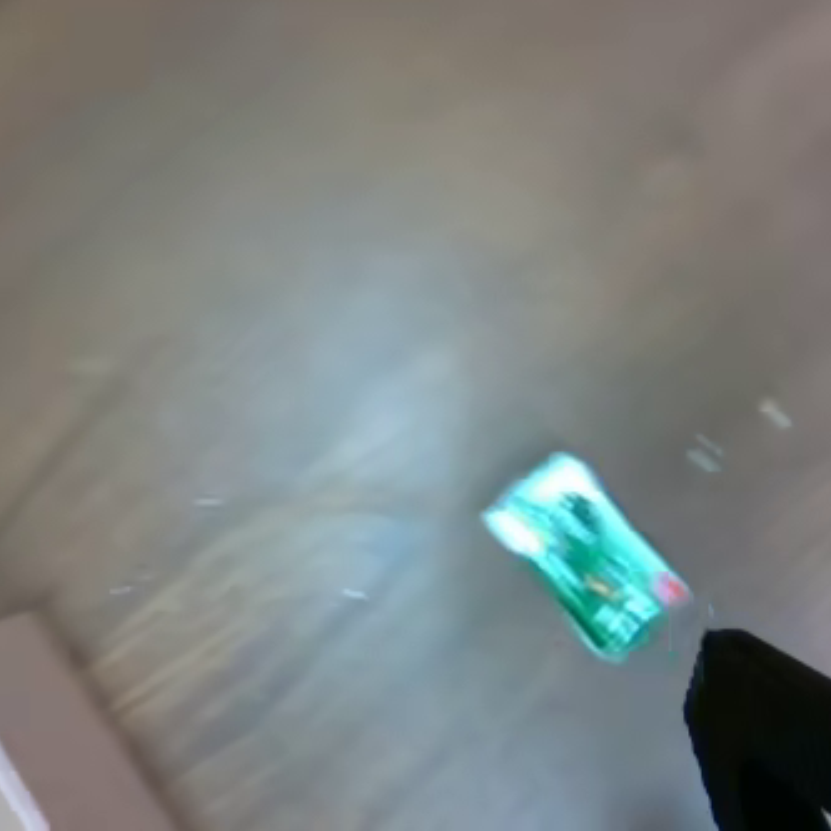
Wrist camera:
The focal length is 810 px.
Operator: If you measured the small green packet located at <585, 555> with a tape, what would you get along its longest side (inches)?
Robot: approximately 3.8 inches
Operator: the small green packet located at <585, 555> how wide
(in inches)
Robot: approximately 2.0 inches
